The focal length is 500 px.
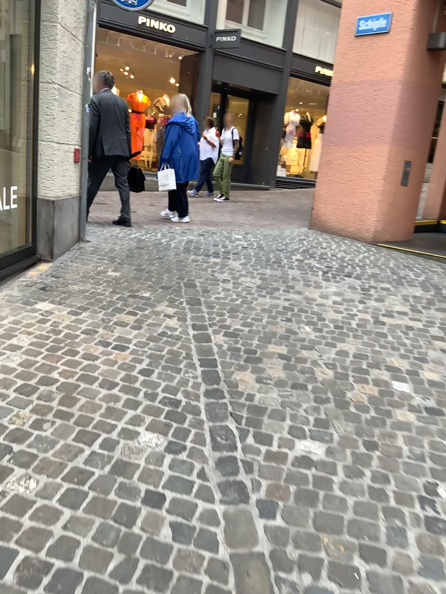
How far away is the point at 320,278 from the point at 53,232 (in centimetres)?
236

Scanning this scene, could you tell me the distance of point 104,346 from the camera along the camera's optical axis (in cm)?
286

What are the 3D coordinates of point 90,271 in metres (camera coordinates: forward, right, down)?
(4.11, -1.09, -0.16)

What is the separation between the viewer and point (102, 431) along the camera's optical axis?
210 centimetres

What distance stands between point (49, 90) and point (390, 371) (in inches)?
130

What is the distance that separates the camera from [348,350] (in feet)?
10.3

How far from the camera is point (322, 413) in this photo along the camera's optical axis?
2.44 metres

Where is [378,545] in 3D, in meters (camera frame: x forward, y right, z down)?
(1.69, 0.53, 0.87)

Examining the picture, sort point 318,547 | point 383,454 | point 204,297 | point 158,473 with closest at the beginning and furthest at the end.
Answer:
point 318,547, point 158,473, point 383,454, point 204,297

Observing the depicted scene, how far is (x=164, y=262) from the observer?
15.2 ft

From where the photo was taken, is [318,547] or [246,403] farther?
[246,403]

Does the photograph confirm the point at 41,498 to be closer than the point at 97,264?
Yes

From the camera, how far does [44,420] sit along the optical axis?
2.10m

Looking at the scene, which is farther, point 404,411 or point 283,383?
point 283,383

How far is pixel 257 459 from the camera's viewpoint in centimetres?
208

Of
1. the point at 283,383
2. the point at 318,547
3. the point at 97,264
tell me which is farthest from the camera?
the point at 97,264

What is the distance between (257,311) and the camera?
3664 mm

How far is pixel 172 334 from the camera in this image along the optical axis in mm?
3158

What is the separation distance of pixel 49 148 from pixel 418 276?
351cm

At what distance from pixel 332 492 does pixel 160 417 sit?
82 cm

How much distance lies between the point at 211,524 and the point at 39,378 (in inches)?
45.6

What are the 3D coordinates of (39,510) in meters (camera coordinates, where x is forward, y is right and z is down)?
(1.66, -0.61, 0.73)

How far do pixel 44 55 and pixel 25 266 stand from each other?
1666mm
